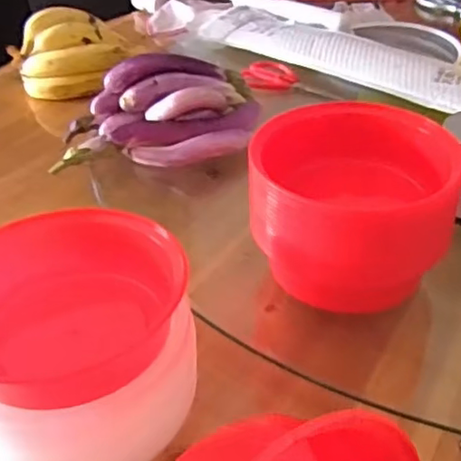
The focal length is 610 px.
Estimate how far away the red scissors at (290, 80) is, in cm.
87.7
